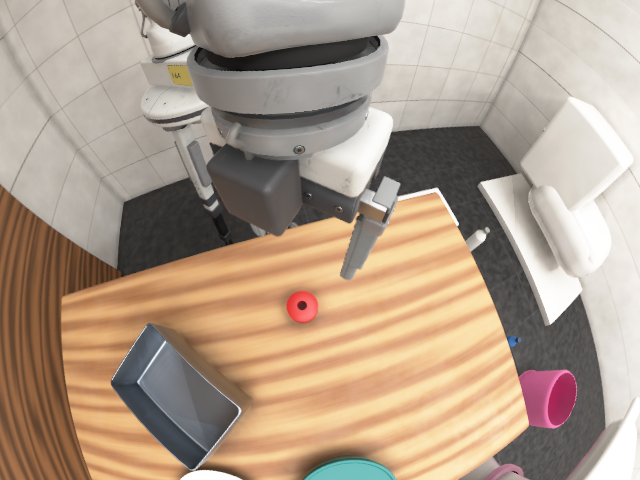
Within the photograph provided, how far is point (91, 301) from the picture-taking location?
0.389 meters

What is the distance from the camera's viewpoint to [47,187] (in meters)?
0.679

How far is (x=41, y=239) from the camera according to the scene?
0.591 meters

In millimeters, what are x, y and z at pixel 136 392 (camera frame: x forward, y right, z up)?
(299, -327, -272)

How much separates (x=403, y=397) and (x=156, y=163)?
5.663 ft

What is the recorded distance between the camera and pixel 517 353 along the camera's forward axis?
1.052 meters

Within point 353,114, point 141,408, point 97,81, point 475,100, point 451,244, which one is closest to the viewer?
point 353,114

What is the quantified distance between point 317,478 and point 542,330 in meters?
1.714

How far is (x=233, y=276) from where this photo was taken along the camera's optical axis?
0.432m

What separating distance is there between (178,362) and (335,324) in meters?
0.291

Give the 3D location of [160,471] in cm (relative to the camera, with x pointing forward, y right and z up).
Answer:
(25.1, -30.2, -43.8)

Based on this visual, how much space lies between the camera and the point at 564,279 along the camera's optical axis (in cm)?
119.5

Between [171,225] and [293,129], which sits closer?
[293,129]

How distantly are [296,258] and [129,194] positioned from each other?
1706 mm

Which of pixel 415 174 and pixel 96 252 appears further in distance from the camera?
pixel 415 174

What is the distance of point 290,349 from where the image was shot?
0.380m

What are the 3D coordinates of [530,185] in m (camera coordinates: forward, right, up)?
(1.561, 1.804, 0.467)

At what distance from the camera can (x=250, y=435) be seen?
0.310m

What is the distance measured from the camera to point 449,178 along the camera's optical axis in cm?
158.5

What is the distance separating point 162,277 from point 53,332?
857mm

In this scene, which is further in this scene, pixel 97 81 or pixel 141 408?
pixel 97 81

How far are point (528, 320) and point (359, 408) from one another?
4.970 ft

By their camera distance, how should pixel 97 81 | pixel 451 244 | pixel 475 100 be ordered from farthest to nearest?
pixel 475 100 > pixel 97 81 > pixel 451 244
